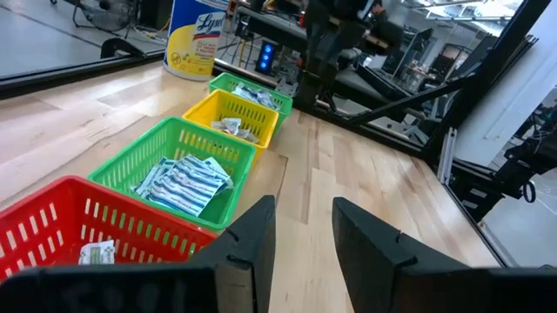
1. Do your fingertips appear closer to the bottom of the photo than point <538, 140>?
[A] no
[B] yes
B
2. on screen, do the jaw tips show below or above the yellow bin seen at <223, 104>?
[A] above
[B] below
B
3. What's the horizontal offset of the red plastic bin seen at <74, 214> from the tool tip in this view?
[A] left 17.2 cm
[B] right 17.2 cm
A
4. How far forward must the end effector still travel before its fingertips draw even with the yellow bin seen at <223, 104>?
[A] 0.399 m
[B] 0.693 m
A
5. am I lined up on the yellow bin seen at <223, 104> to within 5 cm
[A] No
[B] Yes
A
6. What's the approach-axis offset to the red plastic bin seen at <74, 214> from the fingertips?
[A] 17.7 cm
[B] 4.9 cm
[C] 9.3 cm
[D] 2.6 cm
C
